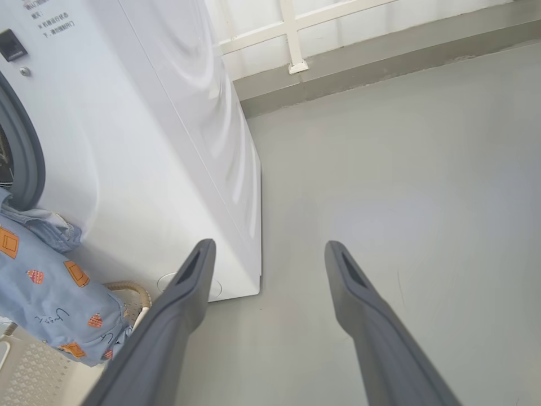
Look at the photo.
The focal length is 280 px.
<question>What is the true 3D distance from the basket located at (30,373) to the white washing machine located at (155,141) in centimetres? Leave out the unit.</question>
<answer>45.7</answer>
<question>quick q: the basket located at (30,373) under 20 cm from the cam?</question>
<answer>No.</answer>
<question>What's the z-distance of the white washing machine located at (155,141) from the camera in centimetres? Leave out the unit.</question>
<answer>27.0</answer>
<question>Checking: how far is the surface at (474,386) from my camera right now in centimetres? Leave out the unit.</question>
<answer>32.9</answer>
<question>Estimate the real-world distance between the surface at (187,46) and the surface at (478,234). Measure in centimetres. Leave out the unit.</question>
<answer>52.0</answer>
